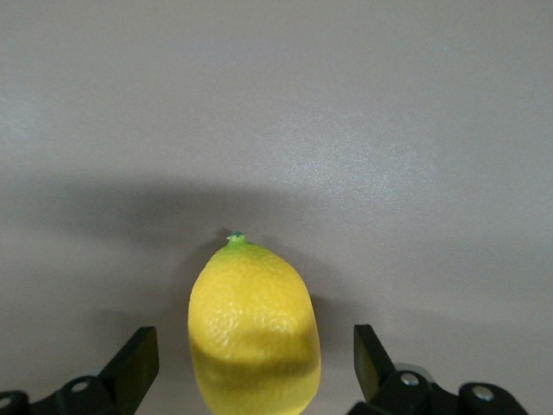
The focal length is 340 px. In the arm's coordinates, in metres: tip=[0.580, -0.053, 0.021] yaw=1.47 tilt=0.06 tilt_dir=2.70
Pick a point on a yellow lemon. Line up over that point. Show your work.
Yellow lemon: at (254, 333)
Where the gripper would land: (256, 330)
Gap right in the image ~ 0.002 m
Gap up in the image ~ 0.014 m
Image right, in the arm's axes = (cos(yaw), sin(yaw)) = (cos(1.47), sin(1.47)) = (0.101, 0.995)
Image up, in the arm's axes = (-sin(yaw), cos(yaw)) = (-0.995, 0.101)
Move = gap right * image right + gap up * image up = 0.002 * (0.101, 0.995) + 0.014 * (-0.995, 0.101) = (-0.014, 0.003) m
Target = tip + move = (0.580, -0.053) + (-0.014, 0.003) = (0.566, -0.050) m
Length of the move = sqrt((-0.014)**2 + 0.003**2) = 0.014 m
Lined up already (within 0.02 m)? 0.014 < 0.02, so yes
